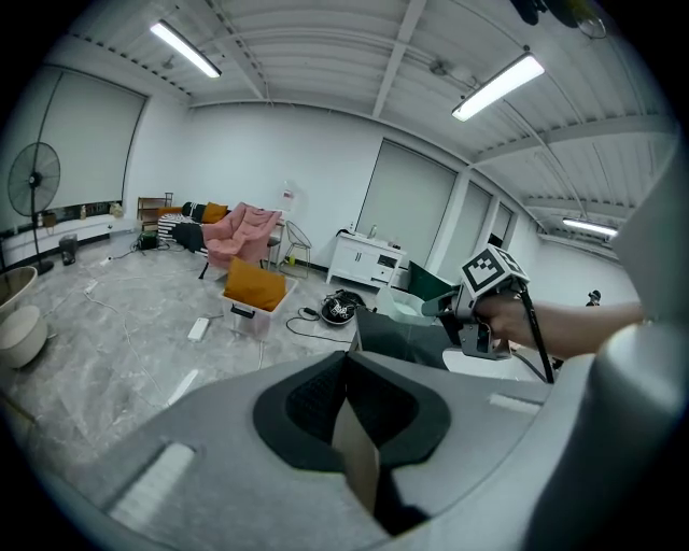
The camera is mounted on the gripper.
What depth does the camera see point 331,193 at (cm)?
252

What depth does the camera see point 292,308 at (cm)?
158

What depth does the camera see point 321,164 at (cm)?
236

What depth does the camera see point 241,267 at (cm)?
116

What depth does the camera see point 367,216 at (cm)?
276

